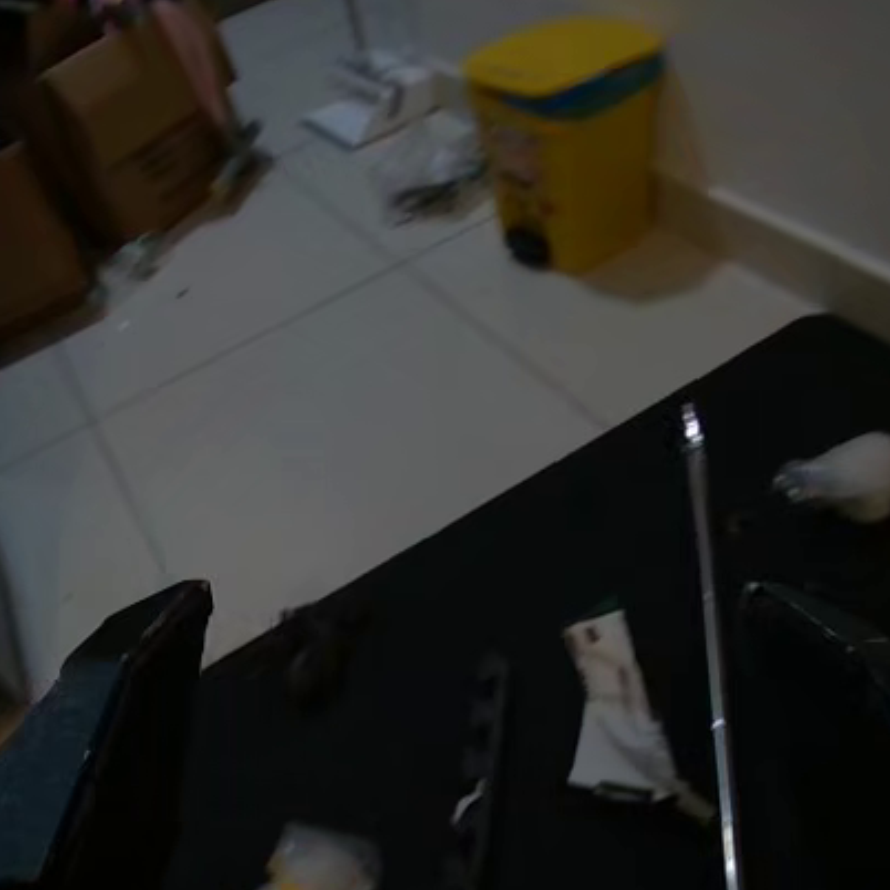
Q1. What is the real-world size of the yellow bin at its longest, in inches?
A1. Approx. 10.6 inches.

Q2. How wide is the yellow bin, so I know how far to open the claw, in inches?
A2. Approx. 7.5 inches.

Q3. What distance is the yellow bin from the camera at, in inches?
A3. Approx. 35.8 inches.

